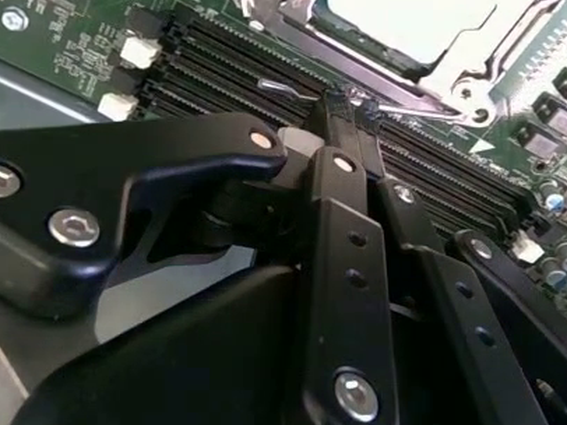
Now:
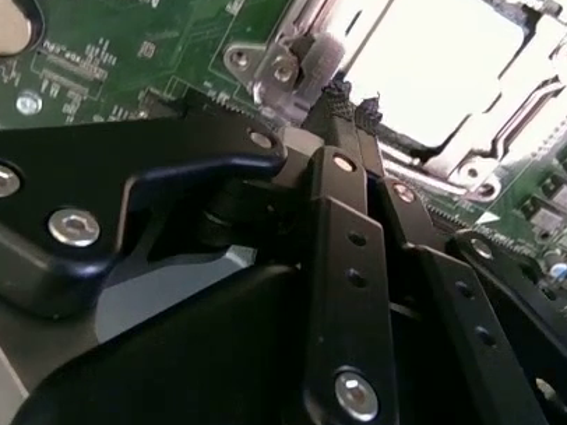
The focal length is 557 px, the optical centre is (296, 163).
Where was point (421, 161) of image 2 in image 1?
[413, 82]
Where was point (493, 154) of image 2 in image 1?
[487, 75]
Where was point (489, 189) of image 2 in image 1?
[483, 114]
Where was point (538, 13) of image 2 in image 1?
out of view
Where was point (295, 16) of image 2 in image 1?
out of view
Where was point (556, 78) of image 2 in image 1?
out of view
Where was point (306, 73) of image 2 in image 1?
out of view
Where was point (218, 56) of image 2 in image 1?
out of view
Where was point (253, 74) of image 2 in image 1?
out of view
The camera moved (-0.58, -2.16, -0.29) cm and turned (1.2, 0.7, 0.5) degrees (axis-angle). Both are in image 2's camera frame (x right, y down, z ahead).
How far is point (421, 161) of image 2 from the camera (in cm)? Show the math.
Match in image 1: (413, 82)
Lens distortion: small
With the camera's turn undone = (413, 82) rotated by (-1.2, -0.7, -0.5) degrees = (405, 93)
Disparity in y = 93 - 161 = -68 px
Pixels from centre = 93 - 163 = -70 px
Depth = (focal length · move down - pixels from centre · move ahead) / disparity = (557 · (-2.16) - (-70) · (-0.29)) / (-68) = (-1203.12 - 20.3) / (-68) = -1223.42 / (-68) = 18.0 cm
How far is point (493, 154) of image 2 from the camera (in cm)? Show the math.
Match in image 1: (487, 75)
Lens distortion: small
With the camera's turn undone = (487, 75) rotated by (-1.2, -0.7, -0.5) degrees = (478, 86)
Disparity in y = 86 - 154 = -68 px
Pixels from centre = 86 - 163 = -77 px
Depth = (focal length · move down - pixels from centre · move ahead) / disparity = (557 · (-2.16) - (-77) · (-0.29)) / (-68) = (-1203.12 - 22.33) / (-68) = -1225.45 / (-68) = 18.0 cm
